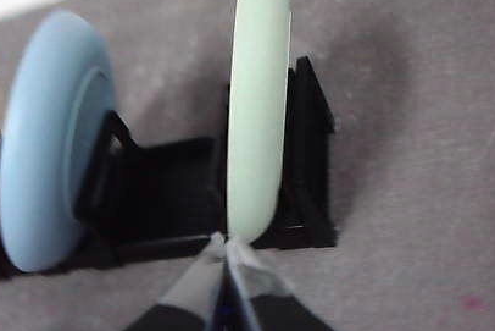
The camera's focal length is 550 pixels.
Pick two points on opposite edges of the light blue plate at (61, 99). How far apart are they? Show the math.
Physical size ≈ 18.8 cm
Edge pixels: (22, 270), (81, 18)
Size in the image = √((81 - 22)² + (270 - 18)²) = 259 px
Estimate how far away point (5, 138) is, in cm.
33.3
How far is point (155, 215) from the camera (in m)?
0.48
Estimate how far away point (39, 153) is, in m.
0.35
